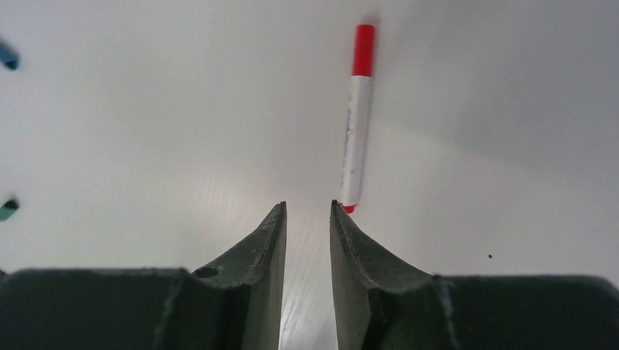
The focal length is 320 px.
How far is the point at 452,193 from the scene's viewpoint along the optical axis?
20.5cm

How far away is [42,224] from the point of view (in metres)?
0.332

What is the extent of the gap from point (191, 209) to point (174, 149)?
5.3 centimetres

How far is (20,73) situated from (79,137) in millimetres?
85

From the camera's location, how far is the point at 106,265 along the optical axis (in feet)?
1.039

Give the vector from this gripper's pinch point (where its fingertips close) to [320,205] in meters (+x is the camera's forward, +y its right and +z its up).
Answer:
(0.084, 0.008, -0.005)

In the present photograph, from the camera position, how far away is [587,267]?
7.51 inches

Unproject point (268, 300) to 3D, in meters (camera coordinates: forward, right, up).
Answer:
(0.079, -0.011, -0.032)

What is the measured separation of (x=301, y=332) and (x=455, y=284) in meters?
0.261

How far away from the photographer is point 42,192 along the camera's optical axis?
321 mm

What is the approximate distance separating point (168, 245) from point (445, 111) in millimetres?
254

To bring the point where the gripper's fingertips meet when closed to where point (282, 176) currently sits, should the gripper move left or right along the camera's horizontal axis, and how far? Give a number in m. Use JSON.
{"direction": "left", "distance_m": 0.021}

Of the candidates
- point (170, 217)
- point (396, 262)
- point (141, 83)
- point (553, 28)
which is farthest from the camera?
point (170, 217)

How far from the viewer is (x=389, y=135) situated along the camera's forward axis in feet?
0.685

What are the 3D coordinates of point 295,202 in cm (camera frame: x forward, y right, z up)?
(23.9, -1.3, -2.1)

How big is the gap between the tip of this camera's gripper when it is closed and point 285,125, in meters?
0.097

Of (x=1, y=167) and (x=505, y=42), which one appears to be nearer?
(x=505, y=42)

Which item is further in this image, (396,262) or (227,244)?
(227,244)

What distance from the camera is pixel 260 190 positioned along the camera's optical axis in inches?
9.69

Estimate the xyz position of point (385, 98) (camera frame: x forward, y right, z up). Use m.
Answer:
(0.205, 0.048, 0.050)

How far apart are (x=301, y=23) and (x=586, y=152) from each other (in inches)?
7.48

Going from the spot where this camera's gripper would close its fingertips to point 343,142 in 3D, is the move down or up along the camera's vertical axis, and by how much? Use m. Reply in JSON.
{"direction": "up", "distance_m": 0.040}

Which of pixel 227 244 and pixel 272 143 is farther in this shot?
pixel 227 244

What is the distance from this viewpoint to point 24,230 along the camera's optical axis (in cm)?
34.3

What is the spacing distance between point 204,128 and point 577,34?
0.805 ft

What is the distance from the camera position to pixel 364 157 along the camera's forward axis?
0.217m

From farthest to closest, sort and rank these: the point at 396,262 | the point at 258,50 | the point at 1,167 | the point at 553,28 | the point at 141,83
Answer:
1. the point at 1,167
2. the point at 141,83
3. the point at 258,50
4. the point at 553,28
5. the point at 396,262
